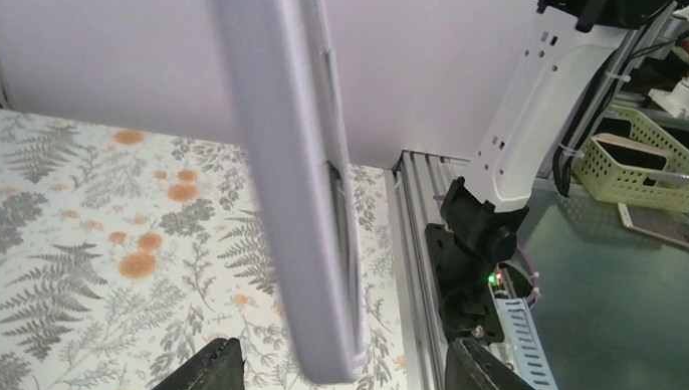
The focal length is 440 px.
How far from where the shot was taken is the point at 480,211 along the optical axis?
47.0cm

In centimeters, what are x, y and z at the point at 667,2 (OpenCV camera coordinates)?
(24.8, -14.7, 33.8)

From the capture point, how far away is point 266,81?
0.213ft

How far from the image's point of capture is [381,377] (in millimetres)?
451

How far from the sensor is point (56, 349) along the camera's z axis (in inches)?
16.10

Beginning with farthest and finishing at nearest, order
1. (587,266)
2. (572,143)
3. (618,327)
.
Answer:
(572,143) > (587,266) > (618,327)

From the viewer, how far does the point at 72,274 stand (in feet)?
1.569

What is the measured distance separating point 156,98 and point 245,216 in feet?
1.032

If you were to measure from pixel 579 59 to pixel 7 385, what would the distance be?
0.573 m

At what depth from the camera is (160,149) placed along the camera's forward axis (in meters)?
0.697

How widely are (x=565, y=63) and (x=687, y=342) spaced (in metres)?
0.446

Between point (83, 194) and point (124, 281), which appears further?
point (83, 194)

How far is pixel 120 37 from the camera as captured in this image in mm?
699

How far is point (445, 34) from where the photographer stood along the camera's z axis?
70.5cm

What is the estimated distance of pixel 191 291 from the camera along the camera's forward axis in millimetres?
492

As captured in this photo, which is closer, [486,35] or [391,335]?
[391,335]

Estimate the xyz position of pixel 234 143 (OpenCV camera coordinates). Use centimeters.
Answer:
(-20.5, -9.6, 81.0)

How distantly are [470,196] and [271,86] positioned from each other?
447 millimetres

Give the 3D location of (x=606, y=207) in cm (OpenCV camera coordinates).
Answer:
(48.0, 2.3, 79.9)

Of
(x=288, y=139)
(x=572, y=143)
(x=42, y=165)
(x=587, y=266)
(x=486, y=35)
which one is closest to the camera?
(x=288, y=139)

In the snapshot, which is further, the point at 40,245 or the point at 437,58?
the point at 437,58

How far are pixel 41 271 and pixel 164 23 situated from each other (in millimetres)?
419
